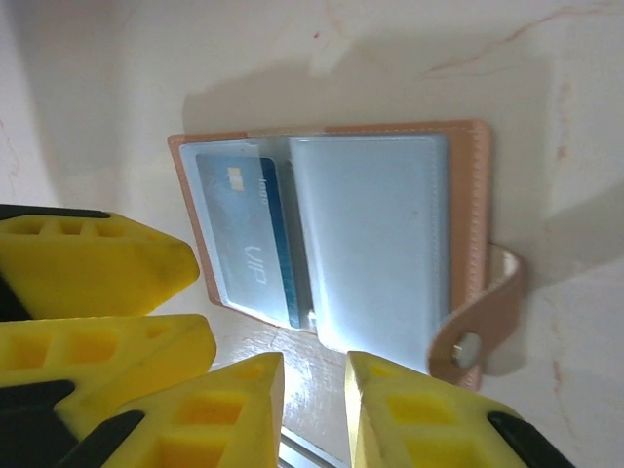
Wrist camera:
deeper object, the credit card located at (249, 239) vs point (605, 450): The credit card located at (249, 239).
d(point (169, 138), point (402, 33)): 5.6 inches.
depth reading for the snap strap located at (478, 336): 4.0 inches.
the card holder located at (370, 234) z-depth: 5.6 inches.
